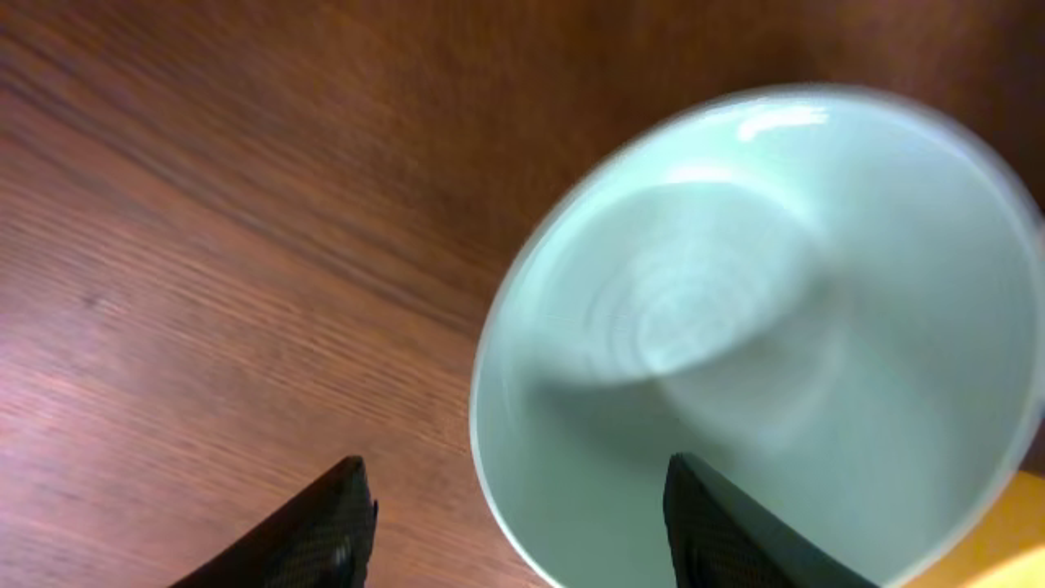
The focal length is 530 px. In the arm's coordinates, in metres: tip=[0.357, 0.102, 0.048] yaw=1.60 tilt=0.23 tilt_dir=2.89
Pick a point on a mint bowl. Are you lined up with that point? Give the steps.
Mint bowl: pixel (768, 327)
Going straight down, the gripper lands at: (508, 367)
Error right in the image ≈ 0.076 m
Error up in the image ≈ 0.011 m
Image right, in the arm's axes = (cos(yaw), sin(yaw)) = (cos(1.60), sin(1.60)) = (-0.029, 1.000)
Image up, in the arm's axes = (-sin(yaw), cos(yaw)) = (-1.000, -0.029)
Move = error right * image right + error up * image up = 0.076 * (-0.029, 1.000) + 0.011 * (-1.000, -0.029) = (-0.013, 0.076) m
Target = tip + move = (0.357, 0.102) + (-0.013, 0.076) = (0.344, 0.178) m
Length of the move = sqrt((-0.013)^2 + 0.076^2) = 0.077 m
Lined up (within 0.02 m)? 0.077 >= 0.02, so no
